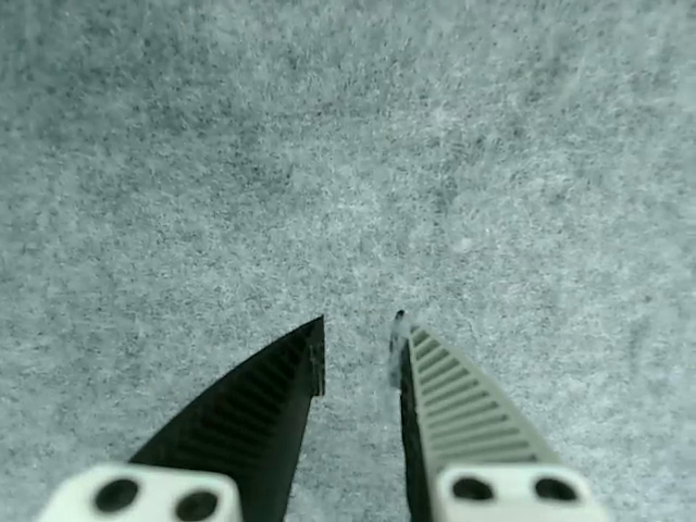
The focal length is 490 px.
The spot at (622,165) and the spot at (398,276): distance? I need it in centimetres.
About 7.7 cm.

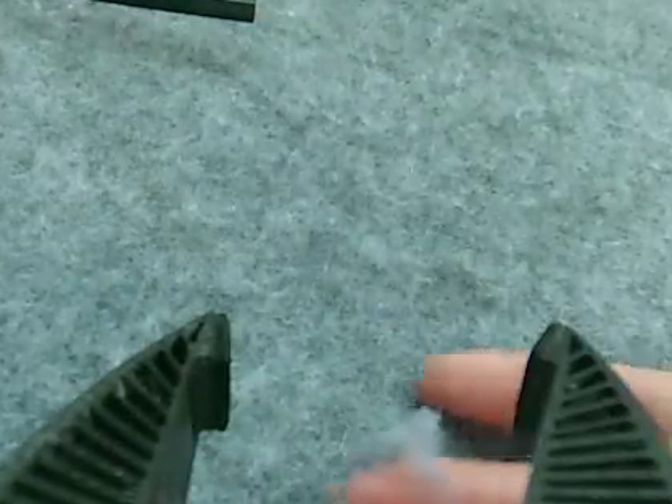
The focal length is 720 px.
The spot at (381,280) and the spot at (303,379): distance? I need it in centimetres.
About 2.8 cm.

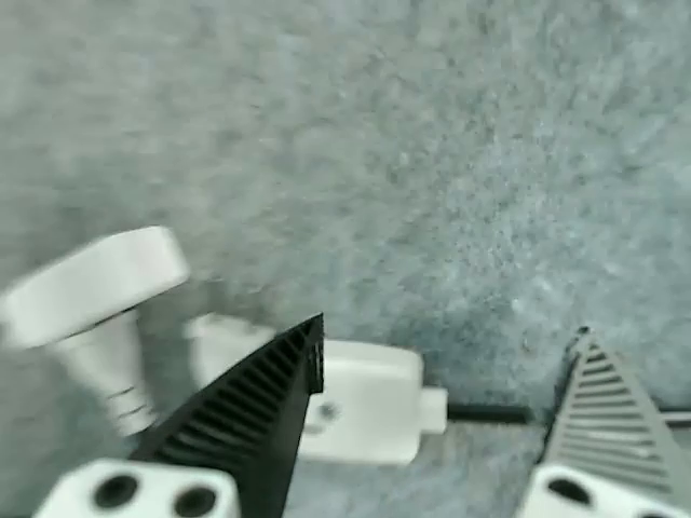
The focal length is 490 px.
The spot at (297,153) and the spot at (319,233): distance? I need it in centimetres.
About 2.5 cm.

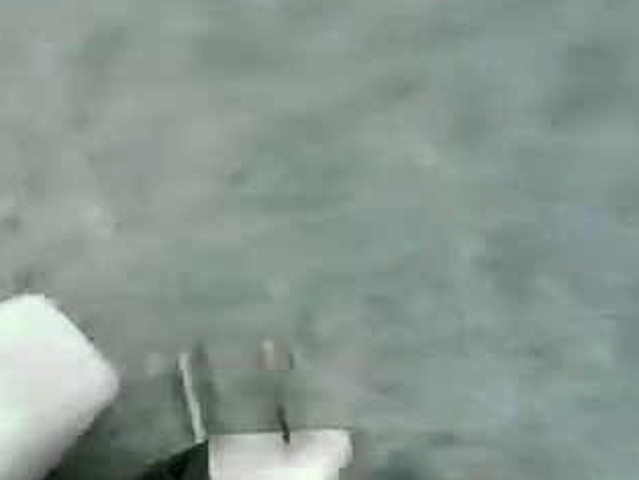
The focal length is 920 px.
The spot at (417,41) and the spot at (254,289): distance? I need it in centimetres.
About 2.6 cm.

